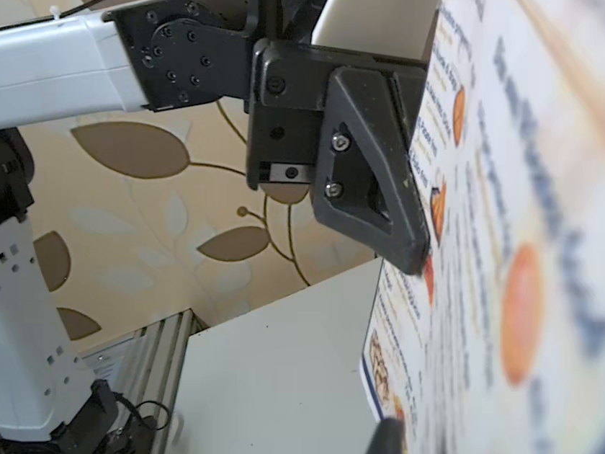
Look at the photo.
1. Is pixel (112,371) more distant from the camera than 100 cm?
no
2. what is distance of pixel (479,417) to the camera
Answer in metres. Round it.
0.08 m
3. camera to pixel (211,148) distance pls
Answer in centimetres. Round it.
81 cm
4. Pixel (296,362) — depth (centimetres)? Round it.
71 cm
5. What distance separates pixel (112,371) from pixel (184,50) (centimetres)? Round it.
66 cm
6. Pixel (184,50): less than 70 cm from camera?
yes
